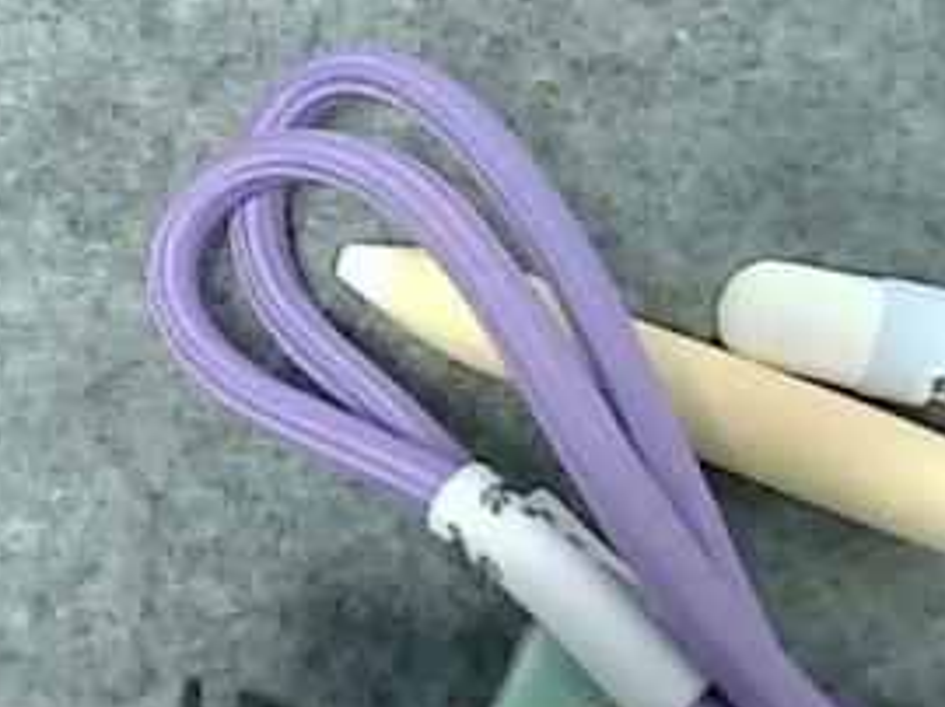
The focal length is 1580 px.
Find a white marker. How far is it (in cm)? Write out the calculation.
Position in the image: (901, 341)
Edges: (904, 402), (927, 289)
Apparent span = sqrt((927 - 904)**2 + (402 - 289)**2) = 115 px
Actual span ~ 1.2 cm
Distance = focal length * actual span / apparent span = 1580 * 1.2 / 115 = 16.5 cm
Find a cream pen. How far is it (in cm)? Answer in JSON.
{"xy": [813, 446], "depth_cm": 15.7}
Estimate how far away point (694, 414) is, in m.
0.160
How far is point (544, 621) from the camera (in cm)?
14.1
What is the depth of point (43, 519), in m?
0.164
